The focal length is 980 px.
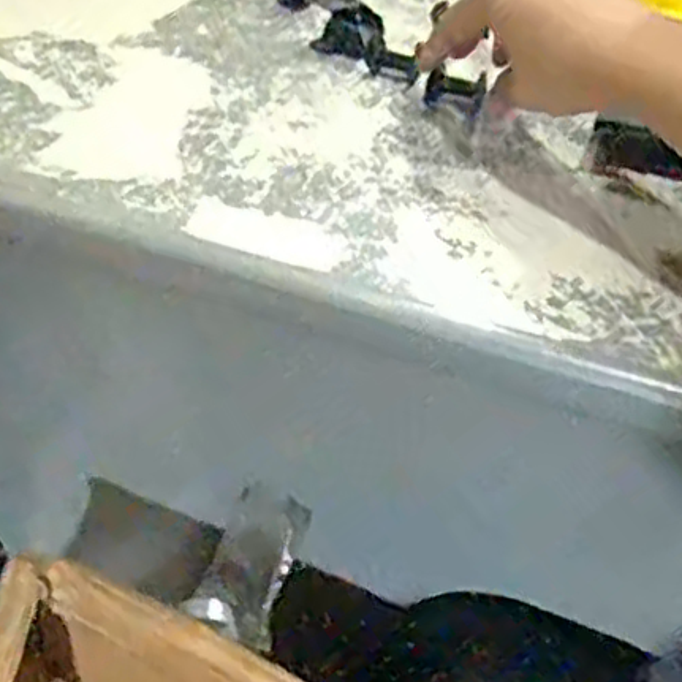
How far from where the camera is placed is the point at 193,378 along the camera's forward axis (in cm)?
67.2

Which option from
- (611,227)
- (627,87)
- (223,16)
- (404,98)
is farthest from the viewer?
(223,16)

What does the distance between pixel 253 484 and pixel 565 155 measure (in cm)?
31.0

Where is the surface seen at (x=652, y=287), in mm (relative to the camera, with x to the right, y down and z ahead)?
(141, -24, 450)

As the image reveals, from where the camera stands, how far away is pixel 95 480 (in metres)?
0.726

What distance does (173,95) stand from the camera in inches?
22.21

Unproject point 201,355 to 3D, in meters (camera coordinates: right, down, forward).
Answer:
(-0.095, 0.010, 0.666)

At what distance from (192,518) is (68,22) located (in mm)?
348

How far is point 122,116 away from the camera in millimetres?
546

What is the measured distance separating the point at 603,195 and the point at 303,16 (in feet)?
0.780

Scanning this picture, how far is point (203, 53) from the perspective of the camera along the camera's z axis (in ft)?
1.961

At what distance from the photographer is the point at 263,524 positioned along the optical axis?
0.685 meters

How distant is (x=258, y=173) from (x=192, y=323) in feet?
0.579

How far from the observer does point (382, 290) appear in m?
0.451

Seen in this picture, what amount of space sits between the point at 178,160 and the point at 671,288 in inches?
10.02

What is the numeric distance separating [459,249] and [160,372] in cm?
28.2

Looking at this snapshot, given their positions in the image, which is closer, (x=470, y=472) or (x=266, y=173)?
(x=266, y=173)

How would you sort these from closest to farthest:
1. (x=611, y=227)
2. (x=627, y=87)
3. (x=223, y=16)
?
(x=627, y=87) → (x=611, y=227) → (x=223, y=16)

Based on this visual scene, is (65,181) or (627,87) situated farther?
(65,181)

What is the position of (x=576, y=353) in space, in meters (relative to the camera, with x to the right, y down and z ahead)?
(0.102, 0.006, 0.429)

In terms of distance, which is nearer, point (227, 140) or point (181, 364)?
point (227, 140)

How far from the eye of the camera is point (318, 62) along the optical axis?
590 millimetres

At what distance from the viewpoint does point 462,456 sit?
637 mm
